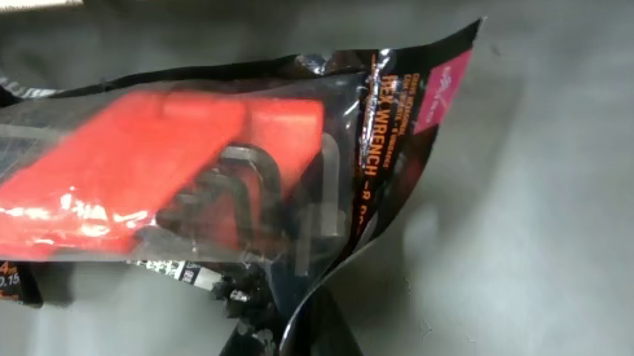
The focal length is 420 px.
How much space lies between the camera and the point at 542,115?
10.2cm

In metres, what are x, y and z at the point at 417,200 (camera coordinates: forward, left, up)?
(0.103, -0.024, -0.005)

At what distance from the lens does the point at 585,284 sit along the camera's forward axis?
0.101m

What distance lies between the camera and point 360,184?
3.26 inches

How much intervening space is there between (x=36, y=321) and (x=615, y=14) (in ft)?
0.533

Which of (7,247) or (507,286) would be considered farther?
(507,286)

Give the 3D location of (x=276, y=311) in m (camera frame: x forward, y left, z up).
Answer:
(0.084, 0.008, -0.026)

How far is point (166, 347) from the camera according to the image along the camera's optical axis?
4.13 inches

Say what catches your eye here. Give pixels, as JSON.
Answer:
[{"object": "hex-key packet", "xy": [190, 175]}]

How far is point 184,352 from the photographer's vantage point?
0.344 ft

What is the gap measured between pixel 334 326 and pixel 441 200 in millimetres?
44

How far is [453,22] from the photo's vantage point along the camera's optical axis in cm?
9.7

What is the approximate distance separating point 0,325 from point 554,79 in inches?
6.02

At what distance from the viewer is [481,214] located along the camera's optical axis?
0.102m

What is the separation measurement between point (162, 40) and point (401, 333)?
9.1cm

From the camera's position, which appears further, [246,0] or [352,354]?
[246,0]

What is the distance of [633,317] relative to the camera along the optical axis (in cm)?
10.1
